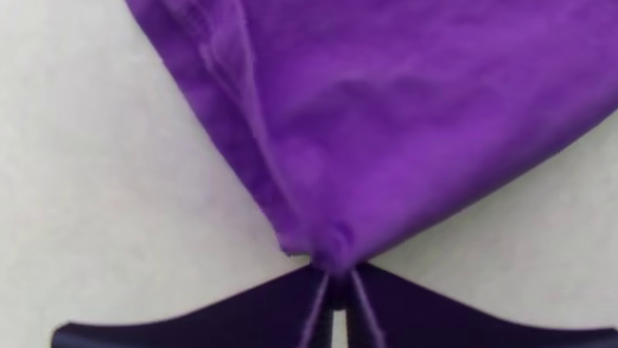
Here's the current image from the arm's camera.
From where the picture was taken, the point at <545, 273> is about 13.2 centimeters away.
Seen from the camera, the point at <163, 234> lies at a depth of 11.9 centimeters.
Along the camera's viewing axis, the point at <252, 284> is 12.4 centimeters out.
Taking depth into account, the point at <163, 234> and the point at <252, 284> are 3.2 centimeters apart.
